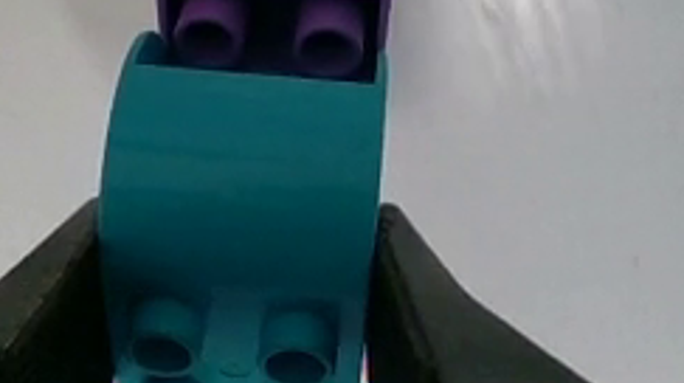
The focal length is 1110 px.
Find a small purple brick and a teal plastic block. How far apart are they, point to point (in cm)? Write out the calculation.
Small purple brick: at (336, 1), depth ≈ 14.3 cm
Teal plastic block: at (237, 215), depth ≈ 12.5 cm
Difference in the image plane ≈ 2.8 cm
Depth difference = 14.3 - 12.5 = 1.8 cm
Total distance = √(difference in the image plane² + depth difference²) = √(2.8² + 1.8²) = 3.3 cm
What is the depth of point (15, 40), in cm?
22.9
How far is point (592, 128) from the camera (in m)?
0.215
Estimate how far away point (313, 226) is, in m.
0.125
